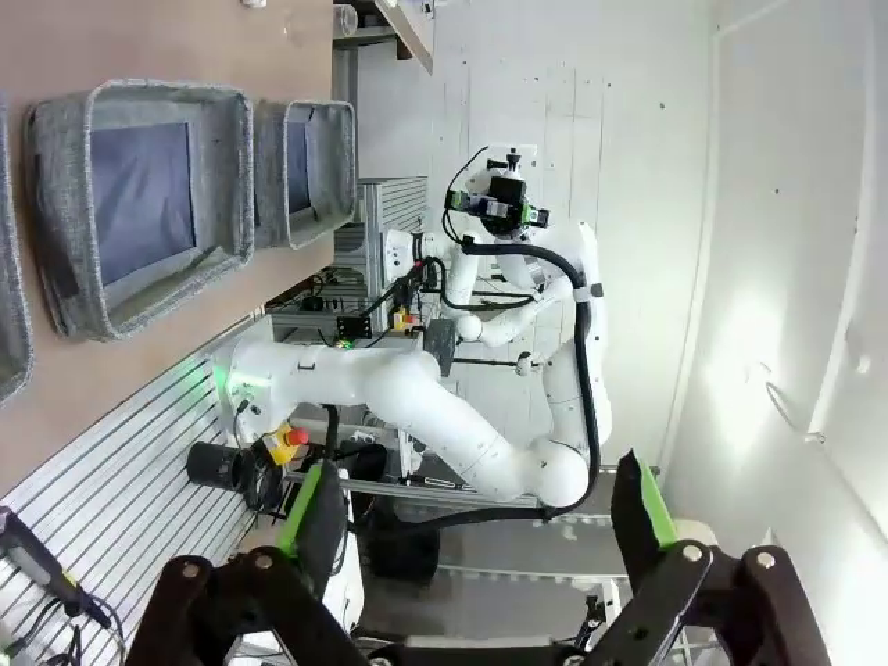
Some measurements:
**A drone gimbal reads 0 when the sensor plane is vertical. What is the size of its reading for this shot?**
8 degrees.

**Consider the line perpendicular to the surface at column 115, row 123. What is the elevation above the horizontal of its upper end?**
74 degrees.

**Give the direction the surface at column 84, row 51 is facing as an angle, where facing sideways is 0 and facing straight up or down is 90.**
90 degrees.

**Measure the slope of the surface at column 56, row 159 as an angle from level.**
83 degrees.

